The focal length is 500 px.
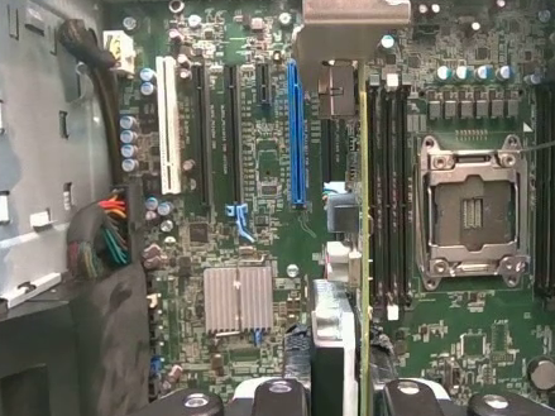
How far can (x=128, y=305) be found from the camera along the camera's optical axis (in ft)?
0.933

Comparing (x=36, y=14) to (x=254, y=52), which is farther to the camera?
(x=254, y=52)

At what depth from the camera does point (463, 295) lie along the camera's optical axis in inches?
13.09

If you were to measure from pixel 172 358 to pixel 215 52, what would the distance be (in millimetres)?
206

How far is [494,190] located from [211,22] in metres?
0.216

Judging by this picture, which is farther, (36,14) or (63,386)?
(36,14)

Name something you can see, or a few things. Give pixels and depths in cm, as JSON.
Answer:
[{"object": "thin dark gpu card", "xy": [336, 344], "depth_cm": 12.3}, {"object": "green motherboard", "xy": [477, 344], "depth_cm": 33.5}]

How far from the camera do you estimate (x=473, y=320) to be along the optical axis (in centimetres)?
33.4

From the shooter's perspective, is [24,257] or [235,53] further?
[235,53]

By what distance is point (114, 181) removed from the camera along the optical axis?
1.087 feet

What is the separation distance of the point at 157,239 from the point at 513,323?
249 mm

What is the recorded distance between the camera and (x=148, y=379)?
33.6cm

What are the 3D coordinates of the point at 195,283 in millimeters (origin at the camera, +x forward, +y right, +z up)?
(338, -54, -51)

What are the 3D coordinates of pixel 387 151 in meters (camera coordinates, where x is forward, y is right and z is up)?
(0.322, 0.072, 0.037)

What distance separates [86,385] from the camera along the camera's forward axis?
237 millimetres

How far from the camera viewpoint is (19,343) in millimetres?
205

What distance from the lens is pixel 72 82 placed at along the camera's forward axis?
0.284 m
